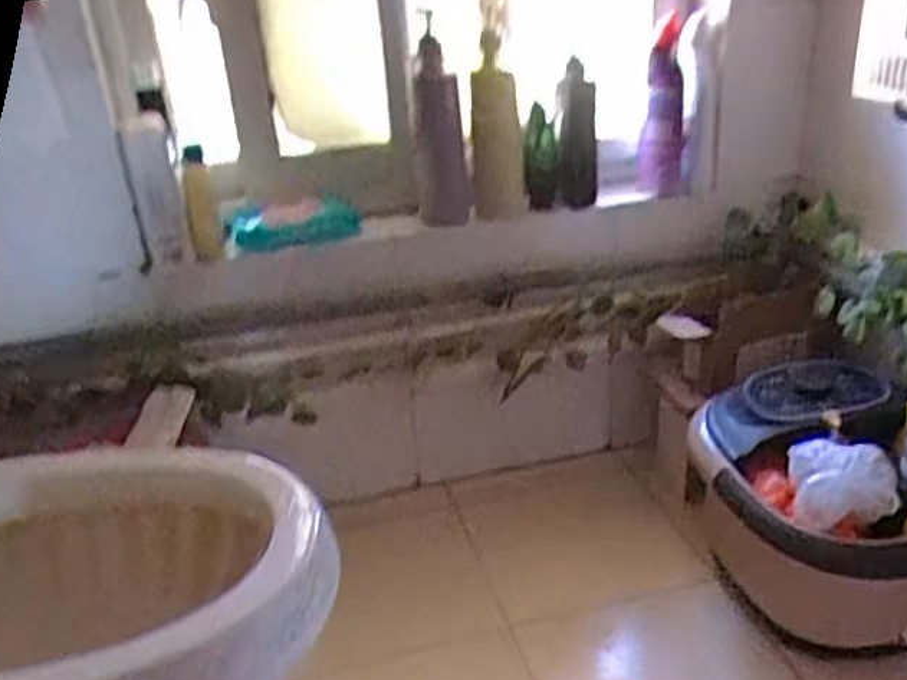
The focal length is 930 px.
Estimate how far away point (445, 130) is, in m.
1.375
